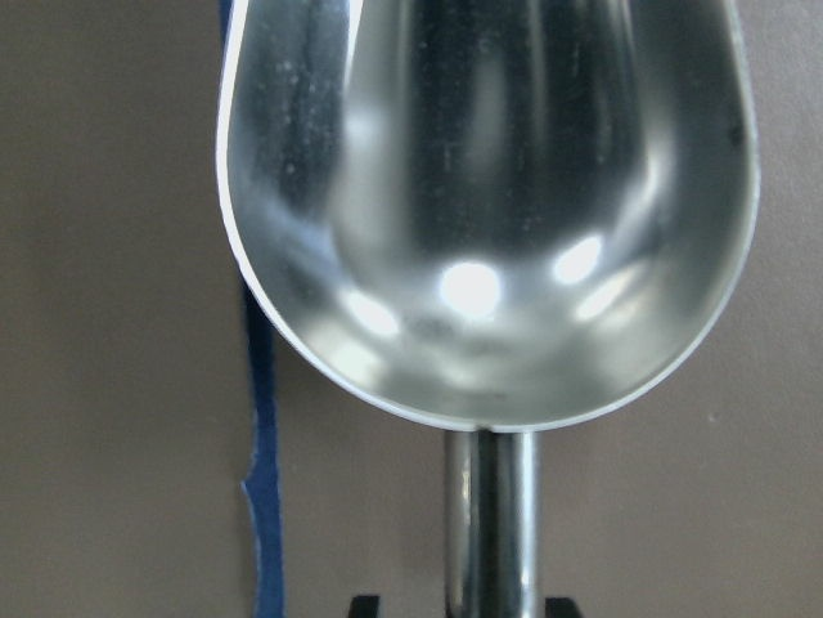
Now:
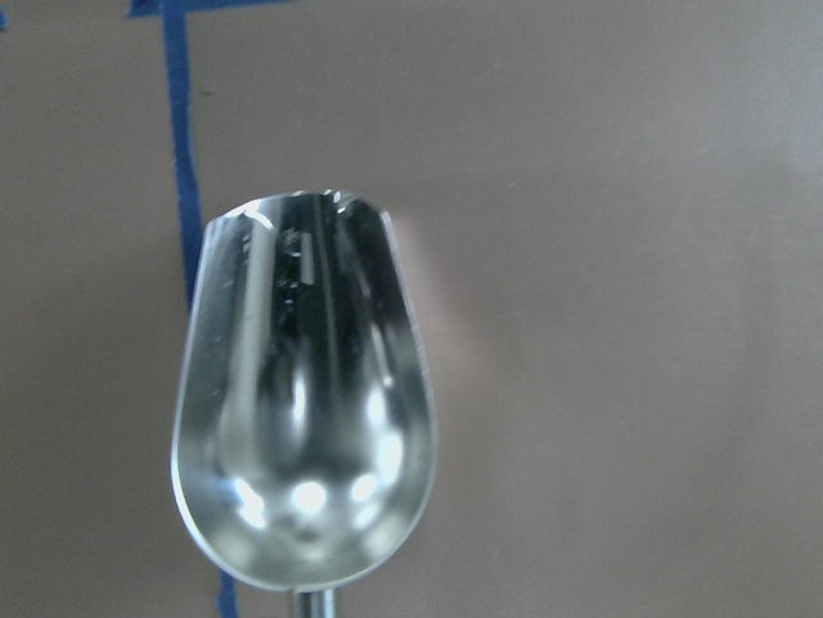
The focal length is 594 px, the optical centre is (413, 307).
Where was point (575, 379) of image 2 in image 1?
out of view
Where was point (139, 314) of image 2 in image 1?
out of view
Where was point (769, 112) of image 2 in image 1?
out of view
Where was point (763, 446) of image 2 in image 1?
out of view
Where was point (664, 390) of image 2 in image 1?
out of view
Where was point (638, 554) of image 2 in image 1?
out of view
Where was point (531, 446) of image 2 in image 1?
[781, 245]
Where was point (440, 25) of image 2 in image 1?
out of view
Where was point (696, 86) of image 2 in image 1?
out of view
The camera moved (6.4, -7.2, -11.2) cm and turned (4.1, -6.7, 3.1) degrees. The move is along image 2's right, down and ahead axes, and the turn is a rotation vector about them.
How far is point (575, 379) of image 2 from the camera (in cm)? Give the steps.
Match in image 1: out of view, so can't triangulate
Depth by eye ≈ 25.6 cm
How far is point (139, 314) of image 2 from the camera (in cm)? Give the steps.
Match in image 1: out of view, so can't triangulate
Depth by eye ≈ 25.9 cm
